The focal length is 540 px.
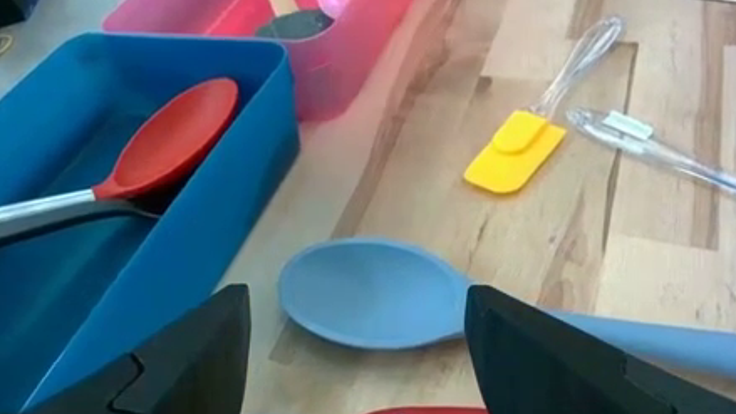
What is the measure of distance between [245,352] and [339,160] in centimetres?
24.3

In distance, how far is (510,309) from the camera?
9.5 cm

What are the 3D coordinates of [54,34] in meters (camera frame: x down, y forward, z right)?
(-0.829, 2.449, -1.499)

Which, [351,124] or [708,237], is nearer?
[708,237]

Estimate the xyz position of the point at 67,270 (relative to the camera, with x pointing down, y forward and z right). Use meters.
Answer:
(0.038, 0.308, -0.180)

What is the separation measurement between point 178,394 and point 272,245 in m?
0.236

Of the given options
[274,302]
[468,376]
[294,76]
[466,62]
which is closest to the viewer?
[468,376]

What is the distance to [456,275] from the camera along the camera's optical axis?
0.244 meters

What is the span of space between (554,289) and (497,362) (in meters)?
0.171

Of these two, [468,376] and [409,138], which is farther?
[409,138]

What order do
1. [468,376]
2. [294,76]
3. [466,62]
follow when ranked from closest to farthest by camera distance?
1. [468,376]
2. [294,76]
3. [466,62]

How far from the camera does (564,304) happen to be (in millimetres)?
248

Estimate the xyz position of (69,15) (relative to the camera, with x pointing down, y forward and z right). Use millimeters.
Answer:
(-948, 2541, -1475)

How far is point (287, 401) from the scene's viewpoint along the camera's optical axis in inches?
9.34

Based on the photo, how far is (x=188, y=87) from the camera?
0.358 meters

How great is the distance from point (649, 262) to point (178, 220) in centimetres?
21.2

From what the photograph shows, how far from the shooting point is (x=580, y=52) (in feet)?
1.178

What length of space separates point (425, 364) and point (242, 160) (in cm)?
13.5

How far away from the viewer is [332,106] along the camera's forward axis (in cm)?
35.4

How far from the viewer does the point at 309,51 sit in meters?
0.310

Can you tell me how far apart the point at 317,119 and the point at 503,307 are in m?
0.280

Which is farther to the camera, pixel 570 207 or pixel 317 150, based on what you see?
pixel 317 150

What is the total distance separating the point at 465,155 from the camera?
0.318 m
